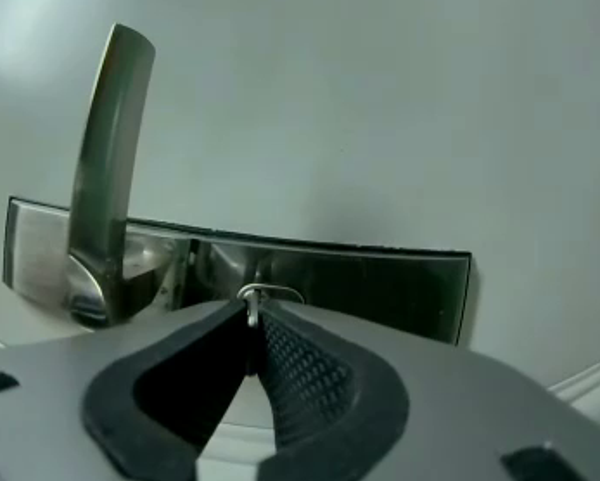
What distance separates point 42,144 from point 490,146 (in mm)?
341

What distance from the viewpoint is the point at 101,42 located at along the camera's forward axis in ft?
0.417

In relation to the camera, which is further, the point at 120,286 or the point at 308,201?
the point at 308,201

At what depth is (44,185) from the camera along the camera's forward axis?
13.3cm

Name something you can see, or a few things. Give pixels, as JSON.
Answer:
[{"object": "key", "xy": [255, 301]}]

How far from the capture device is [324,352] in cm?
7.5

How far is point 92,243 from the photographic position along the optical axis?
0.084 metres

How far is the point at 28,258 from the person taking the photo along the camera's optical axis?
12.8 cm

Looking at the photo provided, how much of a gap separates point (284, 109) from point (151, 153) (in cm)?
9.2

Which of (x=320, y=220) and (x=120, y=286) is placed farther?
(x=320, y=220)

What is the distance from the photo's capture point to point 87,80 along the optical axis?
0.130m

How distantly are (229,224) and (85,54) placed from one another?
0.587 feet

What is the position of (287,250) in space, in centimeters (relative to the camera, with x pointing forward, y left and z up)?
(14.8, 0.7, -0.5)

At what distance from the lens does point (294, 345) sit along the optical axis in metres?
0.087

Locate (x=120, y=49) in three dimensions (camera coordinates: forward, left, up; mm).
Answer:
(74, 74, 77)

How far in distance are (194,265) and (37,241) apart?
0.118 m

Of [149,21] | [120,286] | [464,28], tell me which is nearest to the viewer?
[120,286]

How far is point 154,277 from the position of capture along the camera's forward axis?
13.3 cm
